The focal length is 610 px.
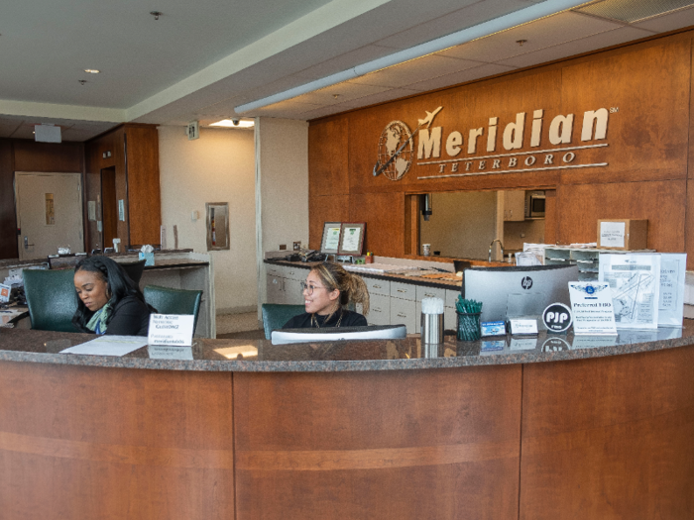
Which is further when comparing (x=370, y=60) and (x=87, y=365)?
(x=370, y=60)

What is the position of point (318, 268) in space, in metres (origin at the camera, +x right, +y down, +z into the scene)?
(-0.15, 0.05, 3.25)

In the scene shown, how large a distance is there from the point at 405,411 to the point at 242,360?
62cm

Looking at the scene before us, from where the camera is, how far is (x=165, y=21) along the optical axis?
4.82m

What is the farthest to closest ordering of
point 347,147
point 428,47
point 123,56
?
1. point 347,147
2. point 123,56
3. point 428,47

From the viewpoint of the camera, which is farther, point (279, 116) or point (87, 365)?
point (279, 116)

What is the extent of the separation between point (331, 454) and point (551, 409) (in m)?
0.85

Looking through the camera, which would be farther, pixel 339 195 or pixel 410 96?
pixel 339 195

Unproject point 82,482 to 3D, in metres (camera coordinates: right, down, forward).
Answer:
(-1.02, 0.86, 2.34)

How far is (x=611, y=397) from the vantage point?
2.39 metres

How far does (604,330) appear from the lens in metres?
2.52

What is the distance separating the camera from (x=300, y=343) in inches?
91.0

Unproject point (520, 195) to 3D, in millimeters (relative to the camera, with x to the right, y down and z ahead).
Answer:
(2037, -759, 7152)

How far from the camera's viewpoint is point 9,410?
7.82 ft

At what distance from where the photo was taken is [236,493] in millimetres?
2230

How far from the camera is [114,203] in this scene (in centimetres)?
1038

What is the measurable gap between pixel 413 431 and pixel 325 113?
19.7 ft

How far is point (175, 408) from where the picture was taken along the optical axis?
7.30 ft

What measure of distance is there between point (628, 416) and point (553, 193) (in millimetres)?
3084

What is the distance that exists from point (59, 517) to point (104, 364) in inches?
28.6

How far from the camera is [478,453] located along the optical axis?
2264 millimetres

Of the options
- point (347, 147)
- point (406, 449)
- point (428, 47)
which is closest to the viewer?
point (406, 449)

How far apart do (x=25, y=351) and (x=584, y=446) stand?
2.18 meters
